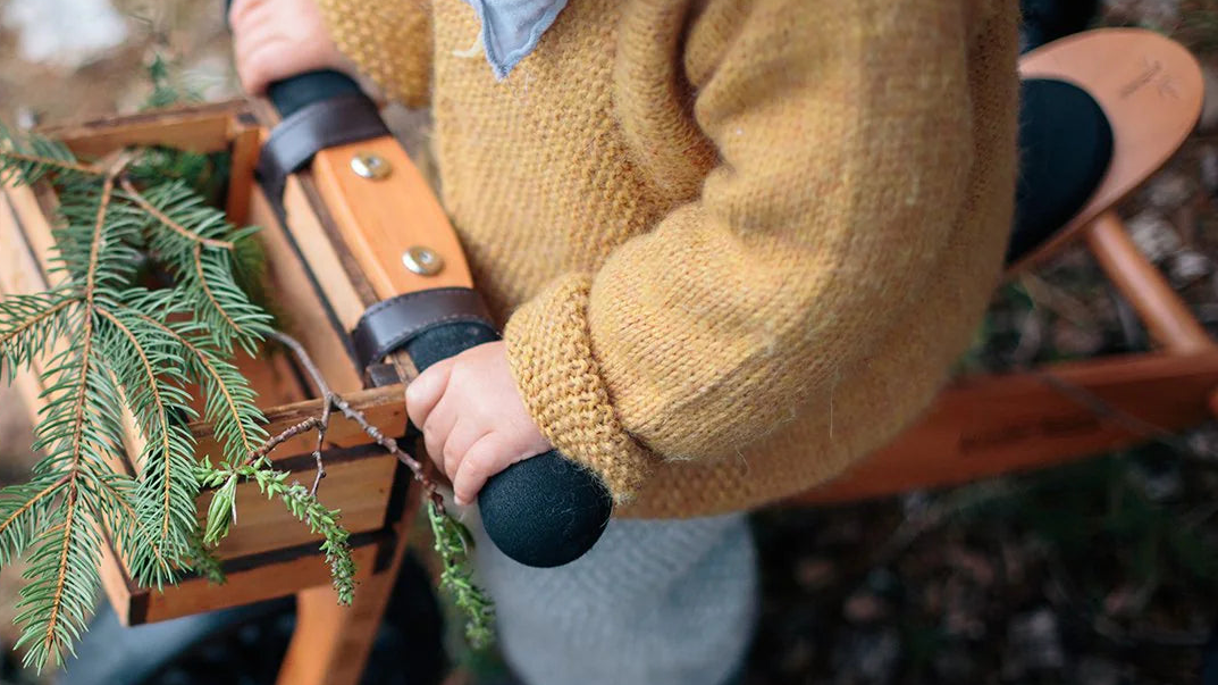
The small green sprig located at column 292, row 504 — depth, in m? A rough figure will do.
Roughly 0.74m
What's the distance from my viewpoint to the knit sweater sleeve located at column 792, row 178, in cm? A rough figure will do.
Roughly 69cm
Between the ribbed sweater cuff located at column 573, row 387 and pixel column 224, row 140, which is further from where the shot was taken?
Pixel column 224, row 140
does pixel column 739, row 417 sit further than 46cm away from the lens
Yep
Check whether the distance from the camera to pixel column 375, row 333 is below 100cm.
Yep
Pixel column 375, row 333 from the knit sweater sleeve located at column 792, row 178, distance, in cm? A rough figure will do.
Roughly 19cm
